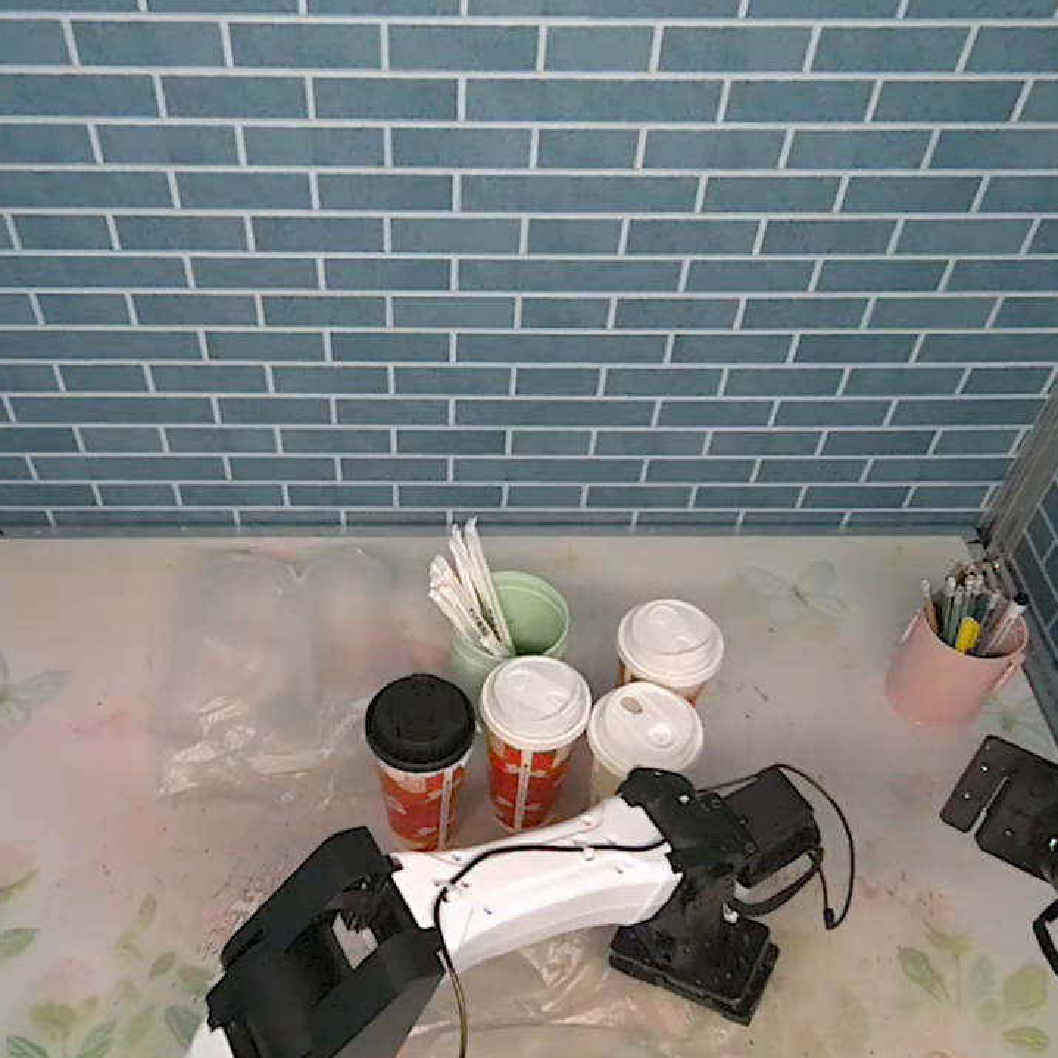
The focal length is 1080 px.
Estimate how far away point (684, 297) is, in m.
1.038
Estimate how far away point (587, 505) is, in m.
1.251
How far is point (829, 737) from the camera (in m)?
1.061
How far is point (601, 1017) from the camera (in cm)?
87.4
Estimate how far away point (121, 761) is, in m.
1.033
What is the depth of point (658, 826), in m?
0.649
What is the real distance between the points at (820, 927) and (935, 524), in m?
0.568
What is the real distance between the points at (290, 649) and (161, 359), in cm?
32.1
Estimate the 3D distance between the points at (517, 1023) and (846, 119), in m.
0.791
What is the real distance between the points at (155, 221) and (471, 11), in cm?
33.0
